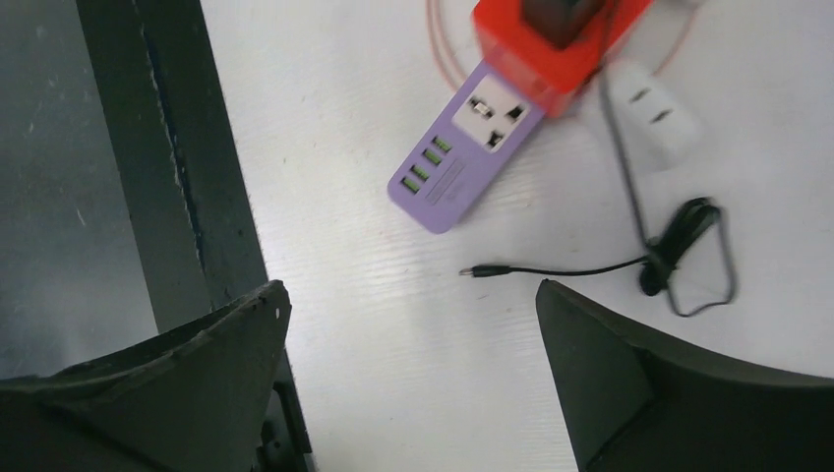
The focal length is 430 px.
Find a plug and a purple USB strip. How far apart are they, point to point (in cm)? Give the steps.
Plug: at (661, 127), depth ≈ 18.2 cm
Purple USB strip: at (488, 120), depth ≈ 25.1 cm
Difference in the image plane ≈ 6.7 cm
Depth difference = 25.1 - 18.2 = 6.9 cm
Total distance = sqrt(difference in the image plane^2 + depth difference^2) = sqrt(6.7^2 + 6.9^2) = 9.6 cm
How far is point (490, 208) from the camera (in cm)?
28.9
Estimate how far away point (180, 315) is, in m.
0.372
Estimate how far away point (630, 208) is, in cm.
26.5
